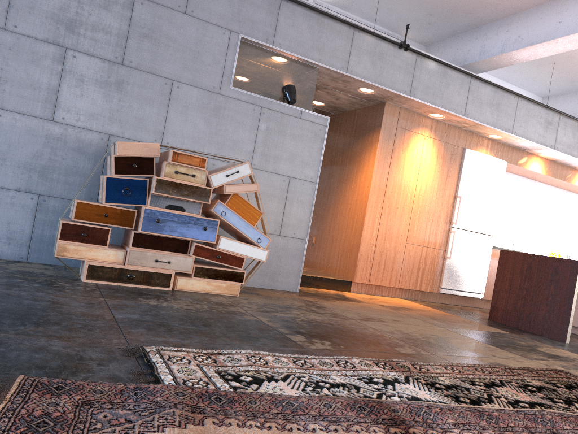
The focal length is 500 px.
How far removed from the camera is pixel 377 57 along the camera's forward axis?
6300 mm

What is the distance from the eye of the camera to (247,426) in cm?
175

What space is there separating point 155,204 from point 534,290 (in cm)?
462

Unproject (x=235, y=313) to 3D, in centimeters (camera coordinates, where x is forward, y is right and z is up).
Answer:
(393, -59, -68)

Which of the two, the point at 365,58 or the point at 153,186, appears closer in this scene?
the point at 153,186

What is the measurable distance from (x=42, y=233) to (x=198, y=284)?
1556 millimetres

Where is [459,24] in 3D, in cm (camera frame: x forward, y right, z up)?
(701, 209, 285)

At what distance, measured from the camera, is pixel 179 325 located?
10.5ft

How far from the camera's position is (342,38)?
6.04 m

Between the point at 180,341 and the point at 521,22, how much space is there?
231 inches

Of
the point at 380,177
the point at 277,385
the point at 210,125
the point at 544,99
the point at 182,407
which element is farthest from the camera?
the point at 544,99

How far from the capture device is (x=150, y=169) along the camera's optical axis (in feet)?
14.6

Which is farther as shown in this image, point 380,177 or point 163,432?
point 380,177

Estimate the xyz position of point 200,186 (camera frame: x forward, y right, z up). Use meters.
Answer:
(4.58, -1.00, 0.38)

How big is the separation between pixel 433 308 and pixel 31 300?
5178mm

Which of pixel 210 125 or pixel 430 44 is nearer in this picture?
pixel 210 125

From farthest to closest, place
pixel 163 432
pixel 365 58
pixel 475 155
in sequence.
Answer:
pixel 475 155, pixel 365 58, pixel 163 432

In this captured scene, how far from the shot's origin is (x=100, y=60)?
4813 millimetres

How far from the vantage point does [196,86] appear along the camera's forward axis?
5265 mm

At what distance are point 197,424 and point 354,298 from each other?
15.7 feet

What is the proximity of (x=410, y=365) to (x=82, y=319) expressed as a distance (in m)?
1.99

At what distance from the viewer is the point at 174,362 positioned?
7.67ft

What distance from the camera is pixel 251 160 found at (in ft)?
18.4
